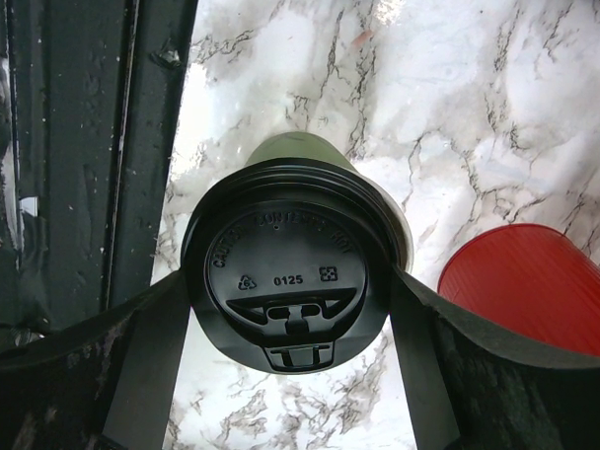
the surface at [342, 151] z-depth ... 247 millimetres.
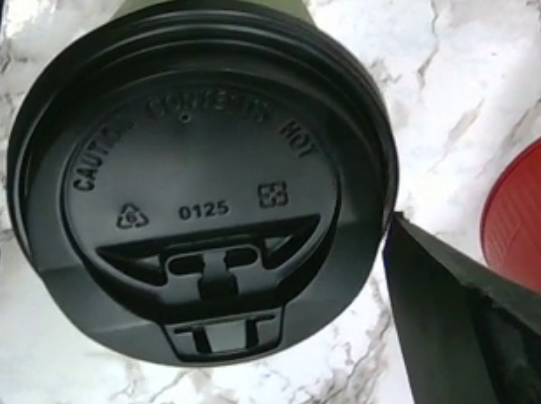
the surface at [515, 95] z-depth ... 270 millimetres.
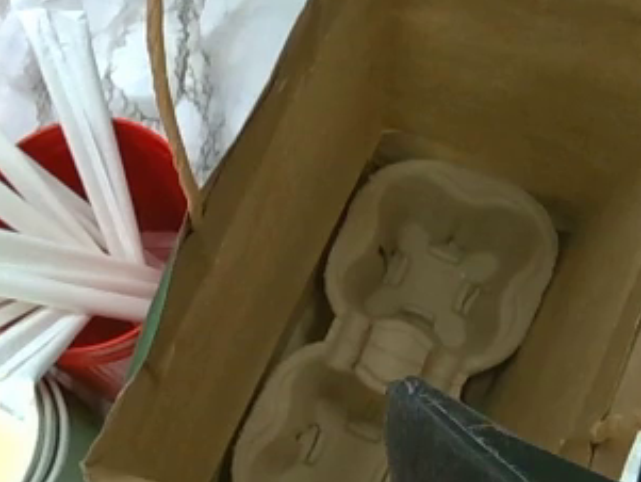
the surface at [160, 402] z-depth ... 250 millimetres.
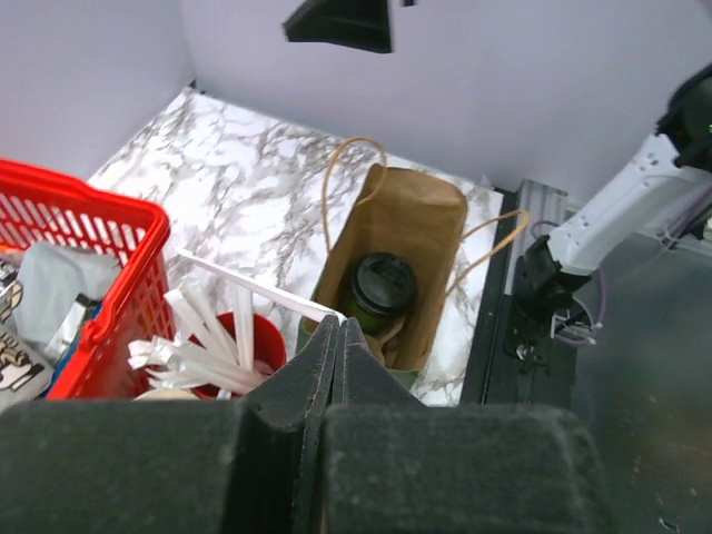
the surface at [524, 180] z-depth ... 884 millimetres.
